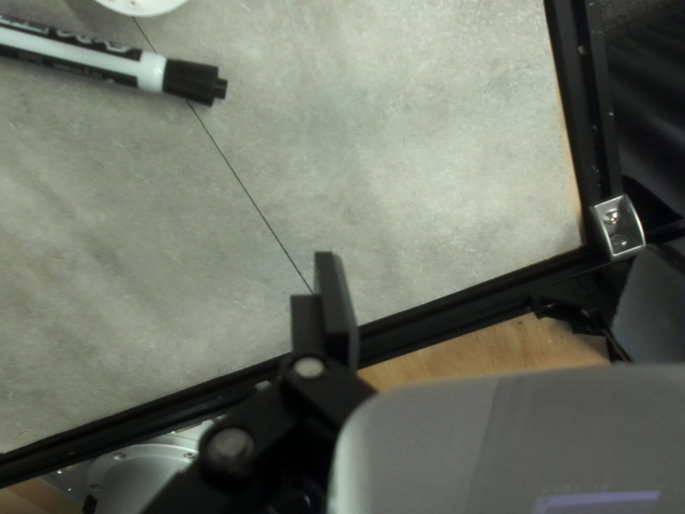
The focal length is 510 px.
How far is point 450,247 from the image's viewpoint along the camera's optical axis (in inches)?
11.88

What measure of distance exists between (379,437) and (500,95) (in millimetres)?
217

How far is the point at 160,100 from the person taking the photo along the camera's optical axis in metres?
0.231

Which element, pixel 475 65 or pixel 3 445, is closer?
pixel 475 65

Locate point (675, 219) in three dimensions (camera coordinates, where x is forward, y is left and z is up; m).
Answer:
(0.312, -0.190, 0.021)

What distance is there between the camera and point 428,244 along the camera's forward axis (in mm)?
299

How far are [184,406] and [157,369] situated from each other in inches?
1.36

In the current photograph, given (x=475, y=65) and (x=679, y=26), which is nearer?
(x=475, y=65)

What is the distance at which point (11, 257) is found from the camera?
26.8 cm

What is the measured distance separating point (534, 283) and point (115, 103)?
0.802ft

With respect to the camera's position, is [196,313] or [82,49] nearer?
[82,49]

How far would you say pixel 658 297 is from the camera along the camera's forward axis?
0.478ft

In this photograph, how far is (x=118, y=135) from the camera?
0.777 ft

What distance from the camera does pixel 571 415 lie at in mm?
78

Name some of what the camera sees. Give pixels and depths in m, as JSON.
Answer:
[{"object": "marker", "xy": [74, 52], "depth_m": 0.200}]

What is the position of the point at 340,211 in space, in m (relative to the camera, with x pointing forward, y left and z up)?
(0.280, 0.002, 0.025)

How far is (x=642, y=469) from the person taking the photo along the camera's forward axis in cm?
7.0

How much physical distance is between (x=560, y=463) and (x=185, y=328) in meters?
0.277
